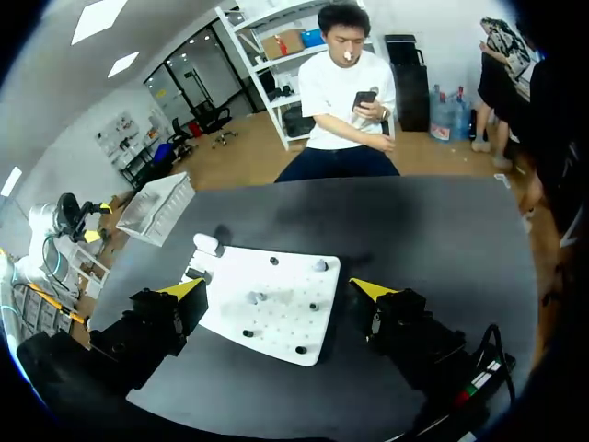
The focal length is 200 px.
<question>How do point column 333, row 366 and point column 221, row 61 compare, which is closer to the camera?</question>
<answer>point column 333, row 366</answer>
<question>Please determine how far apart point column 333, row 366 and point column 247, row 94 are. Report lengths in m.</question>
<answer>4.15</answer>
<question>Of point column 247, row 94 and point column 411, row 92, is the latter farther from the camera?</question>
<answer>no</answer>
<question>how far apart point column 411, row 92 and point column 227, row 260
Report lengths in m.</question>
<answer>2.05</answer>
<question>Based on this photo, what's the distance between point column 221, row 61 and point column 146, row 153, in m?</question>
<answer>2.89</answer>
<question>Is point column 146, row 153 more in the foreground than point column 356, row 354?</question>
<answer>no</answer>
